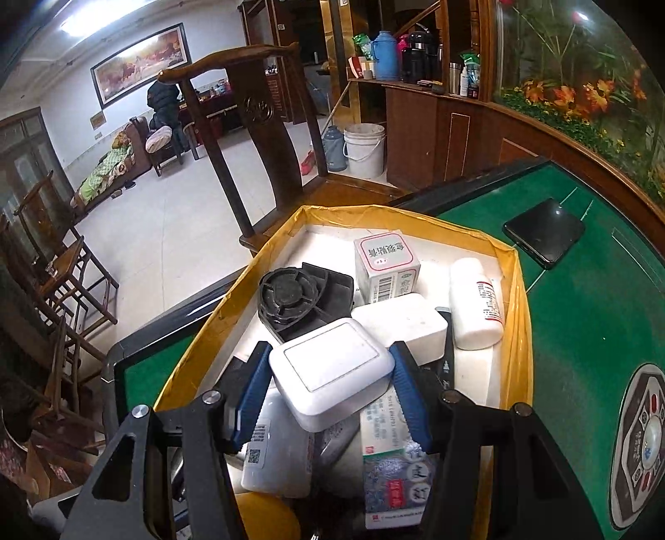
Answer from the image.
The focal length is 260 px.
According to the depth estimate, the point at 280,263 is 0.199 meters from the camera.
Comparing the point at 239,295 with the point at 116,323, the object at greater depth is the point at 116,323.
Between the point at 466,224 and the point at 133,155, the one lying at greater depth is the point at 133,155.
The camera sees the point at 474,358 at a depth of 0.151 meters.
